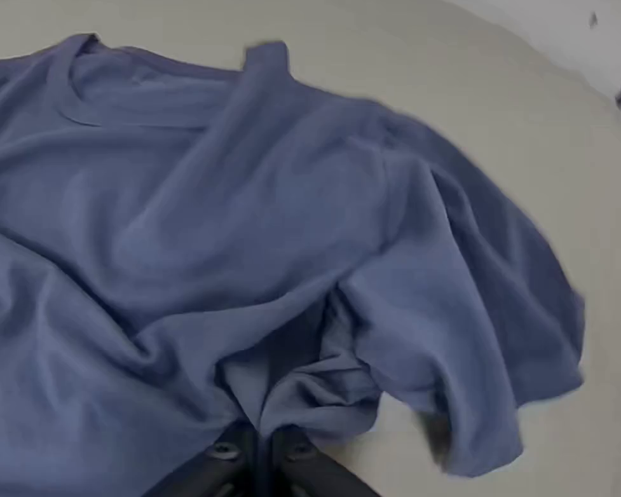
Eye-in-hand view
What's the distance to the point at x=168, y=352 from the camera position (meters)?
0.13 m.
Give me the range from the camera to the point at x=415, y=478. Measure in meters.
0.14 m.
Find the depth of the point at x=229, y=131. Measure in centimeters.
18 cm.
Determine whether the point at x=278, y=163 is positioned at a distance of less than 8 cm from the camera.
No.
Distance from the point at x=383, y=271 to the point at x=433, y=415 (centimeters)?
7 cm.
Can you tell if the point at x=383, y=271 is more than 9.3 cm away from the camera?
Yes.
